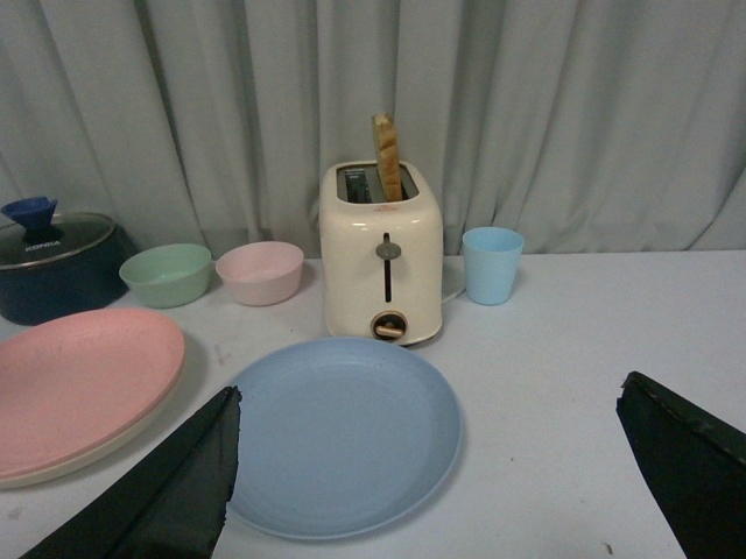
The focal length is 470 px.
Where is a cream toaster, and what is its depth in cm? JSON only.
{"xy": [381, 247], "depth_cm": 44.4}
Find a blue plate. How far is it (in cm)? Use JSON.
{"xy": [351, 437], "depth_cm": 41.4}
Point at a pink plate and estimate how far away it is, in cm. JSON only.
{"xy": [86, 377], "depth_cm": 49.4}
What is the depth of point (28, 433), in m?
0.428
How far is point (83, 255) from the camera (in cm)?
58.2
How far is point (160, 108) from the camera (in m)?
0.591
